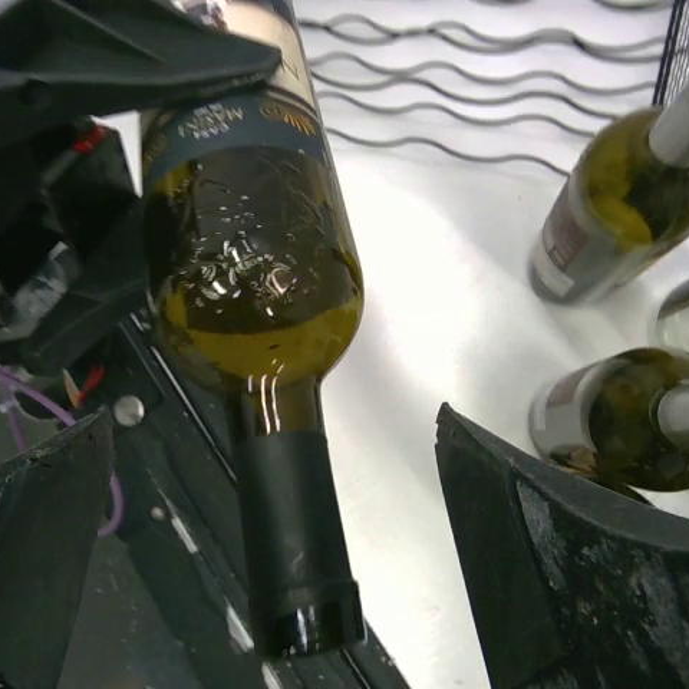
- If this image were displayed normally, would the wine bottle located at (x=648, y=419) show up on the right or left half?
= right
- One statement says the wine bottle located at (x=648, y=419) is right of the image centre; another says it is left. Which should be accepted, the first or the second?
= the first
